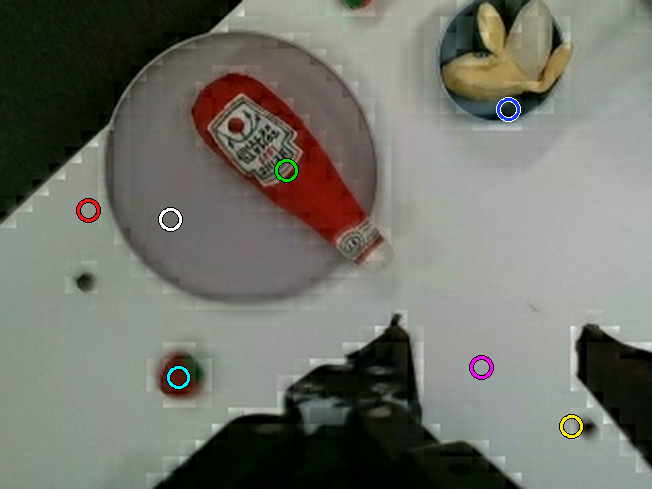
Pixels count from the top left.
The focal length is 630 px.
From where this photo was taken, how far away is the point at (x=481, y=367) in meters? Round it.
0.58 m
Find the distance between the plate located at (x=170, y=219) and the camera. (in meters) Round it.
0.59 m
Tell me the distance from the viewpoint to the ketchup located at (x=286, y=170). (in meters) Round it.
0.54 m
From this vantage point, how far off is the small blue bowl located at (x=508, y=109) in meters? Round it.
0.57 m
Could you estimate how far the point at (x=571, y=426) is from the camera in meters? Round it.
0.58 m
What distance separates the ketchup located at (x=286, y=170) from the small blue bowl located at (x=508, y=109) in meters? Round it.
0.21 m
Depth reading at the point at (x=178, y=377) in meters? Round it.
0.59 m
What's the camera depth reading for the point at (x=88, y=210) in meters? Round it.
0.59 m
